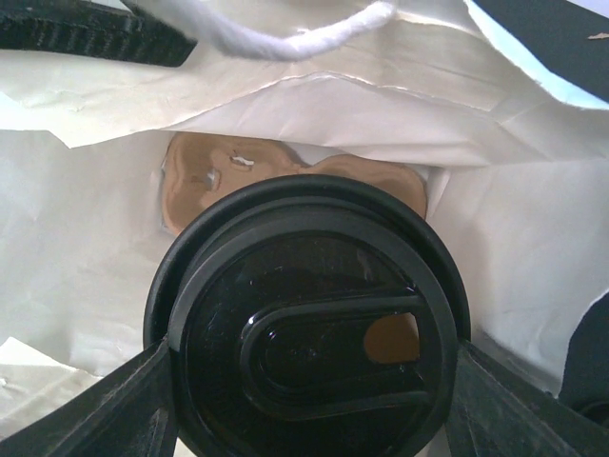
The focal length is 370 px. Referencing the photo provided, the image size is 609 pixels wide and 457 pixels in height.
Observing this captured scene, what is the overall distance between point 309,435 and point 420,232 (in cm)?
5.9

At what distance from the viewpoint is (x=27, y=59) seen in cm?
8.9

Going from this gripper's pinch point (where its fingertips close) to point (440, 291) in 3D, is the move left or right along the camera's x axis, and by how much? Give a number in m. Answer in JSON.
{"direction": "right", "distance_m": 0.031}

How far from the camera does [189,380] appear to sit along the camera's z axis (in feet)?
0.296

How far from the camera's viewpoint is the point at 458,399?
0.093 metres

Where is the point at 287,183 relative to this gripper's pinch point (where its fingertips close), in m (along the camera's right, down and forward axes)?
(-0.006, -0.045, 0.002)

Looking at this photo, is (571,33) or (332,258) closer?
(332,258)

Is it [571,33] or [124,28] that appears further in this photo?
[571,33]

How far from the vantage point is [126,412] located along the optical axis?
0.073 meters

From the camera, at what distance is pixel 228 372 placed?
91 mm

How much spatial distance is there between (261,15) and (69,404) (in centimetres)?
9.1

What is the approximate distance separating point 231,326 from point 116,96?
7.3cm

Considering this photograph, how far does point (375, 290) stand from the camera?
9.1 centimetres

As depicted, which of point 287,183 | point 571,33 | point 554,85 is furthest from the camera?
point 571,33

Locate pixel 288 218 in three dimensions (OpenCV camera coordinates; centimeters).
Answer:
(-0.3, -0.3, 8.7)

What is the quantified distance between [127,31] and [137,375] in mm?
78

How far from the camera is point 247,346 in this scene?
0.088 metres

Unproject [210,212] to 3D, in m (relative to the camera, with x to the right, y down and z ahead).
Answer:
(-0.023, -0.004, 0.097)

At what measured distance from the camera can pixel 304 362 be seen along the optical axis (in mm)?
93

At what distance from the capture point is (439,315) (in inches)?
3.53

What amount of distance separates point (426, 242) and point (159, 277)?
0.071 m

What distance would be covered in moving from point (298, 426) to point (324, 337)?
0.076 ft

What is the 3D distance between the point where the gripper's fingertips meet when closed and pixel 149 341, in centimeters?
4.3

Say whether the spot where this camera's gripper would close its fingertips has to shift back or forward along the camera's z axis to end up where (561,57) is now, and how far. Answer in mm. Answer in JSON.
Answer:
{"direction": "forward", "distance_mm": 359}

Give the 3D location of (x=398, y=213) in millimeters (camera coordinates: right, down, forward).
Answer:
(25, -4, 97)

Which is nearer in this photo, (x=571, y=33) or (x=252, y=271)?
(x=252, y=271)

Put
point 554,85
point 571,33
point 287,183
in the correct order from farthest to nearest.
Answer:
point 571,33 → point 287,183 → point 554,85
